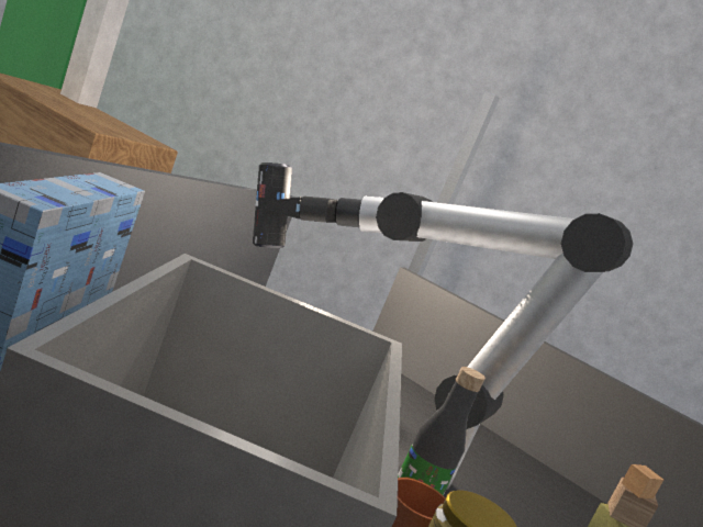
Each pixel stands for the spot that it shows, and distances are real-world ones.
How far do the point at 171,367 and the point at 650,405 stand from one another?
31.98 inches

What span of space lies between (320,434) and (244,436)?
0.101 metres

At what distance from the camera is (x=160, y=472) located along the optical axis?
48.4cm

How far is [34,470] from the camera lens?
493mm

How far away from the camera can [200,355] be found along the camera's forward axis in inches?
34.55

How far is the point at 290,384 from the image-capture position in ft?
2.869

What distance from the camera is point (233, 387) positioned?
882 mm

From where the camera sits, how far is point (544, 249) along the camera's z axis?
2.916 ft

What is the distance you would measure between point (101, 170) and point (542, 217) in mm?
732

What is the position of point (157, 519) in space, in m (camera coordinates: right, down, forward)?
(-0.141, 0.187, 0.491)

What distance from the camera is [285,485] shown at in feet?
1.567

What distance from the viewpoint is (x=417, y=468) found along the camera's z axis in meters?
0.833

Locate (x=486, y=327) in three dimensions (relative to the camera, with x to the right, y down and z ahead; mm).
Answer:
(262, 126, 1355)

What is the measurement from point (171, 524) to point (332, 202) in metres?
0.620

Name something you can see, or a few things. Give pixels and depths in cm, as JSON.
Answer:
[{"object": "block", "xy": [642, 481], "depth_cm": 81.1}, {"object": "box", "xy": [4, 301], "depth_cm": 53.6}, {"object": "cube", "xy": [631, 507], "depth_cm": 81.7}, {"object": "can", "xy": [268, 191], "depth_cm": 107.0}]

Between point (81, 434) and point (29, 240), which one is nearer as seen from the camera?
point (81, 434)
